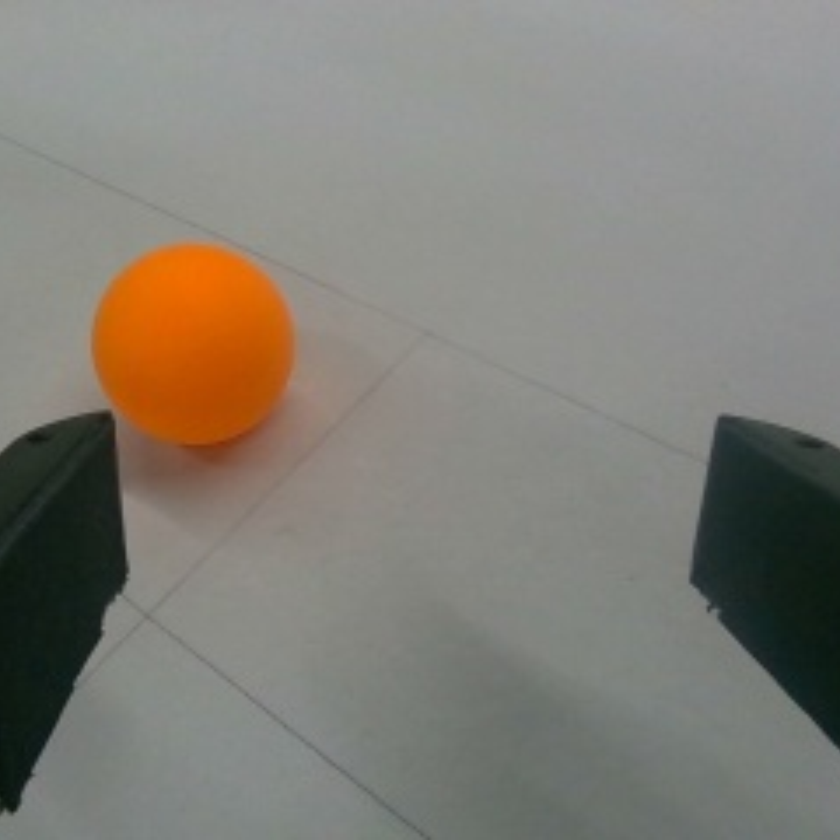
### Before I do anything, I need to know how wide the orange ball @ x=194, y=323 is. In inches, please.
1.5 inches

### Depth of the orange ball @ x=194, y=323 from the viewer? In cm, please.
Somewhere near 13.7 centimeters.

